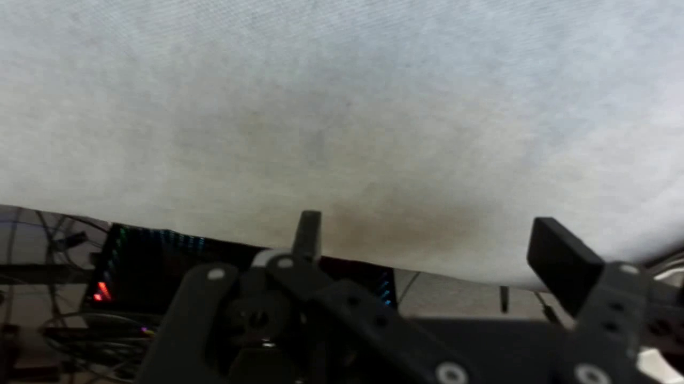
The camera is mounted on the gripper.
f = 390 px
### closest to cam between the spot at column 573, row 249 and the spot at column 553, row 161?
The spot at column 573, row 249

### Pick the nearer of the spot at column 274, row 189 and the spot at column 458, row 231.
The spot at column 274, row 189

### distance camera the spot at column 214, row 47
Roughly 141 millimeters

